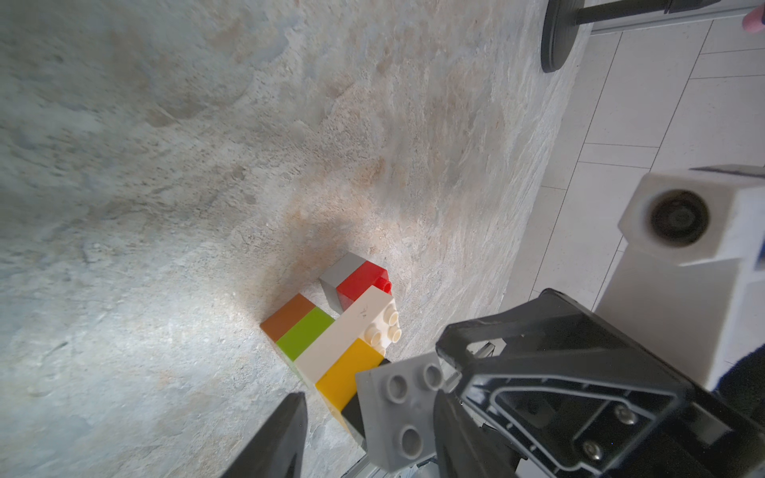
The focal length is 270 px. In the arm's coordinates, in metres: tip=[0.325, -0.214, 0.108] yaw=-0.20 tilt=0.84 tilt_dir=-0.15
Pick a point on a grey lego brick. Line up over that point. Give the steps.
Grey lego brick: pixel (397, 389)
Where the gripper would land: (249, 298)
Gap right in the picture ~ 0.015 m
Gap up in the picture ~ -0.006 m
Picture right, in the arm's axes = (cos(yaw), sin(yaw)) = (cos(-0.20), sin(-0.20)) = (0.980, -0.199)
Picture up, in the arm's axes = (-sin(yaw), cos(yaw)) = (0.199, 0.980)
Move = gap right * picture right + gap up * picture up = 0.015 * (0.980, -0.199) + (-0.006) * (0.199, 0.980) = (0.014, -0.009) m
Goal = tip + move = (0.325, -0.214) + (0.014, -0.009) = (0.339, -0.223) m
Distance to move = sqrt(0.014**2 + (-0.009)**2) = 0.017 m
Already lined up (within 0.02 m)? 0.017 < 0.02, so yes
